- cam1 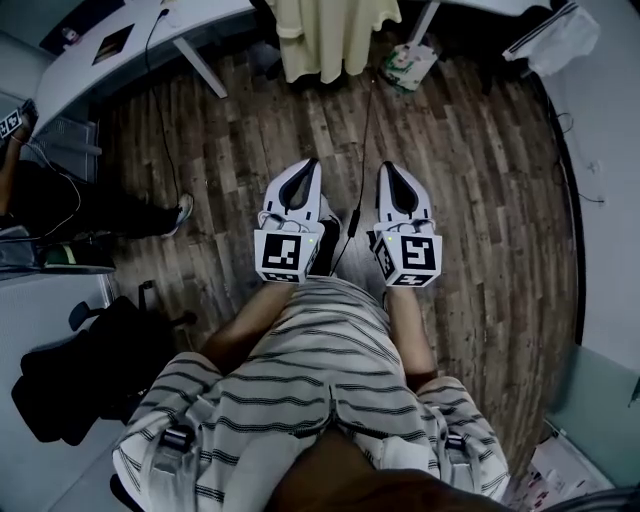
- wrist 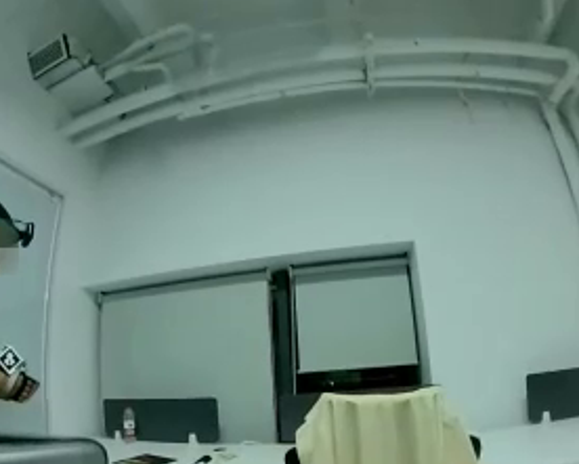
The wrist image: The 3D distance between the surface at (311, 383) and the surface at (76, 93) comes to 2.49 metres.
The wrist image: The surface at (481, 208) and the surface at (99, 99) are 2.58 metres apart.
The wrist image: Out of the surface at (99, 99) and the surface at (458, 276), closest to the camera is the surface at (458, 276).
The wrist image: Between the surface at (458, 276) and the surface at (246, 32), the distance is 2.03 metres.
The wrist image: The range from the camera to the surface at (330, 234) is 1.76 metres.
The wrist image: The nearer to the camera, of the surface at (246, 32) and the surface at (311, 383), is the surface at (311, 383).
